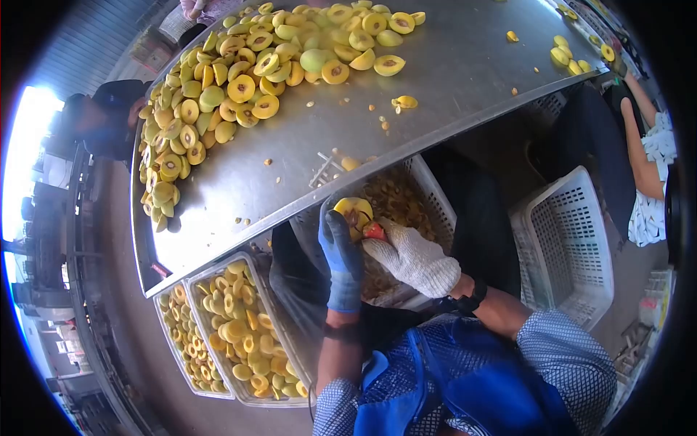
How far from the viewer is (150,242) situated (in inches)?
21.98

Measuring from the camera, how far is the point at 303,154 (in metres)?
0.435

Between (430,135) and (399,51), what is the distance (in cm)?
30.6

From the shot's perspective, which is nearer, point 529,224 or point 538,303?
point 529,224

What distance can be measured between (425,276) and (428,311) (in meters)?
0.211

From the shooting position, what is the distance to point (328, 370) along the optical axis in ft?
0.965

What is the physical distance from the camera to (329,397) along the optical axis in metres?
0.261

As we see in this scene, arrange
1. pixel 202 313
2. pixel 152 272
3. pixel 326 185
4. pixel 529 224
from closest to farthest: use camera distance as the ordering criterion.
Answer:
pixel 326 185, pixel 529 224, pixel 152 272, pixel 202 313

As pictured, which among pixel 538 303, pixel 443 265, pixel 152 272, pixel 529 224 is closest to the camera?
pixel 443 265

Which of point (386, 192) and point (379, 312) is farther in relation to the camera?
point (386, 192)

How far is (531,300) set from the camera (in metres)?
0.512

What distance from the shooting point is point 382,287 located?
735 mm

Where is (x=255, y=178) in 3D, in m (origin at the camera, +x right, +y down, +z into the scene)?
(-0.193, -0.082, 0.458)

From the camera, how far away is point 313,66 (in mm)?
414

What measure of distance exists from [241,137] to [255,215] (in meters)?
0.213

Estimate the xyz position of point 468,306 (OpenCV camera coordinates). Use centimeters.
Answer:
(19.4, 14.1, 28.5)

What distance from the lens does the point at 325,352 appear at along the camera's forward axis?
0.312 m

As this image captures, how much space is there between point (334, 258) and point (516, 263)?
373 millimetres

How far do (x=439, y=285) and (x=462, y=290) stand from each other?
0.045 metres

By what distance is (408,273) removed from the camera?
0.285 metres

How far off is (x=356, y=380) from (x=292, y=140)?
478mm

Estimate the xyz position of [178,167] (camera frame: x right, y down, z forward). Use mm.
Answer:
(-446, -131, 470)
